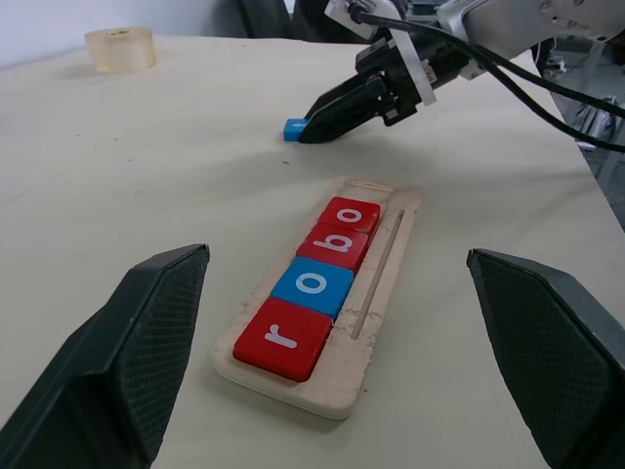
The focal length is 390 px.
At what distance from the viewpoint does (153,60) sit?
0.57m

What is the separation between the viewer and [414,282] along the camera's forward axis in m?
0.19

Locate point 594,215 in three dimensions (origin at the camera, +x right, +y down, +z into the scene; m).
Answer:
(0.176, -0.014, 0.236)

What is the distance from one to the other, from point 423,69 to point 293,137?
114 mm

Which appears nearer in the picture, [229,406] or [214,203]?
[229,406]

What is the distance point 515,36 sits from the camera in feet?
0.85

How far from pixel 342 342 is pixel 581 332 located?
96 millimetres

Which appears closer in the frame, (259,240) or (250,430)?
(250,430)

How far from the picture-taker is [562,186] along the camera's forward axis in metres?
0.27

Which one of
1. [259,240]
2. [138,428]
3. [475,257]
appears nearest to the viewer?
[138,428]

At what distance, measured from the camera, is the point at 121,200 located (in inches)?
10.00

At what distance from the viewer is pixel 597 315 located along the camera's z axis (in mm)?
65

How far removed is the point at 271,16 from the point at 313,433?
4.293 ft

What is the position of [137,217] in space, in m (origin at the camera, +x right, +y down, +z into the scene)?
(-0.109, -0.012, 0.237)

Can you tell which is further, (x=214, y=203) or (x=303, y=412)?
(x=214, y=203)

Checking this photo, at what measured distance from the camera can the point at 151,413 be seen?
0.222 ft

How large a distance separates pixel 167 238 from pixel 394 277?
12.8 cm

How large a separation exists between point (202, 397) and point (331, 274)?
7.4 cm

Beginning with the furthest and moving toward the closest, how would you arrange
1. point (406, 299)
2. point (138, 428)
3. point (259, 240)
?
point (259, 240)
point (406, 299)
point (138, 428)

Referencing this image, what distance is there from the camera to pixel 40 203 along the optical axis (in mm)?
255

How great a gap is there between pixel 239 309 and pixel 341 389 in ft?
0.21

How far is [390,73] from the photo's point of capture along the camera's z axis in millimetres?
280

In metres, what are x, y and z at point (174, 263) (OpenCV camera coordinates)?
(-0.029, 0.006, 0.081)
